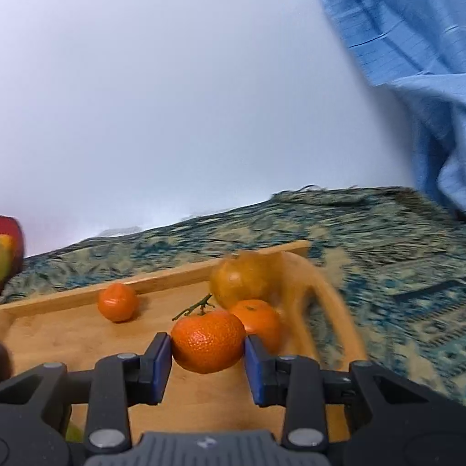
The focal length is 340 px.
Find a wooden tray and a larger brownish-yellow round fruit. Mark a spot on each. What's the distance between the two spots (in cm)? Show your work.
Wooden tray: at (63, 326), depth ~ 32.3 cm
Larger brownish-yellow round fruit: at (248, 275), depth ~ 25.7 cm
Difference across the image ~ 18.8 cm
Depth difference = 32.3 - 25.7 = 6.6 cm
Distance = sqrt(difference across the image**2 + depth difference**2) = sqrt(18.8**2 + 6.6**2) = 19.9 cm
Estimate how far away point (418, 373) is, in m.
0.185
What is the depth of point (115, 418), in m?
0.064
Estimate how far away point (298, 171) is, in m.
0.624
